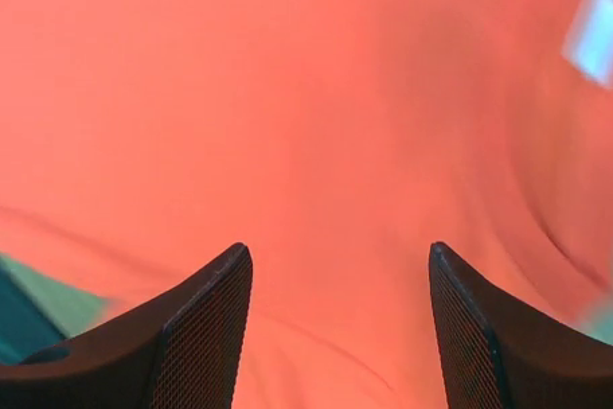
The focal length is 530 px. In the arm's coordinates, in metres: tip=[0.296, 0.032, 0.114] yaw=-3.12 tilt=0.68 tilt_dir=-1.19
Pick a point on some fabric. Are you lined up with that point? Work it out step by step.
Fabric: pixel (296, 58)
Spot straight below the gripper: (405, 178)
Error right in the image ≈ -0.052 m
Error up in the image ≈ 0.054 m
Image right, in the arm's axes = (cos(yaw), sin(yaw)) = (cos(-3.12), sin(-3.12)) = (-1.000, -0.022)
Image up, in the arm's axes = (-sin(yaw), cos(yaw)) = (0.022, -1.000)
Move = error right × image right + error up × image up = -0.052 × (-1.000, -0.022) + 0.054 × (0.022, -1.000) = (0.053, -0.053) m
Target = tip + move = (0.296, 0.032) + (0.053, -0.053) = (0.349, -0.021) m
Distance to move = √(0.053² + (-0.053)²) = 0.075 m
Lined up (within 0.02 m)? 0.075 ≥ 0.02, so no
